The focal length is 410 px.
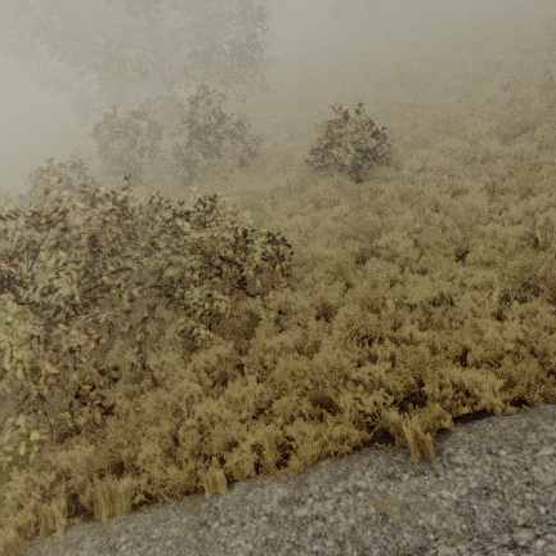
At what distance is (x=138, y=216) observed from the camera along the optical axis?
7351mm

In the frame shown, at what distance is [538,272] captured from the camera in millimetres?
6400

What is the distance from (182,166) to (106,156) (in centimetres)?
366

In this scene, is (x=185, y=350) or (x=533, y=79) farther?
(x=533, y=79)

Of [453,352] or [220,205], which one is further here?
[220,205]

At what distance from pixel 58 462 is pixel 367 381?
4431 millimetres

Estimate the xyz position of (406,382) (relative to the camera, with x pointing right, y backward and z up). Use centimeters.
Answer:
(168, -575, -137)

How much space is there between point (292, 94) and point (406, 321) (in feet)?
64.4

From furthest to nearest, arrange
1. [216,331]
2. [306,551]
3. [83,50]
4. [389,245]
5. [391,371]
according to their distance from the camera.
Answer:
[83,50]
[389,245]
[216,331]
[391,371]
[306,551]

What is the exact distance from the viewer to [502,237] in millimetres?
7730

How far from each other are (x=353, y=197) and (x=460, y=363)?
564 cm

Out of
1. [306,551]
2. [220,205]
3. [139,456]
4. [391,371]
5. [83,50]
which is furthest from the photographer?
[83,50]

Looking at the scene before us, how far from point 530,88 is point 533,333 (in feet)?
36.1

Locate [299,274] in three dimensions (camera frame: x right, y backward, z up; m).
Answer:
(0.40, -8.22, 0.09)

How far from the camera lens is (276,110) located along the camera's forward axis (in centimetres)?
1958

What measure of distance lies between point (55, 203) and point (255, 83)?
57.0 feet

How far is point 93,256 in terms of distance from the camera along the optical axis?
6915 millimetres

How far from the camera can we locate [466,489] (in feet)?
14.0

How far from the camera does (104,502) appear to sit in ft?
16.1

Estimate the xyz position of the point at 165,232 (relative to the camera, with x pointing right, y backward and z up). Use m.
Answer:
(-1.98, -7.01, 0.81)
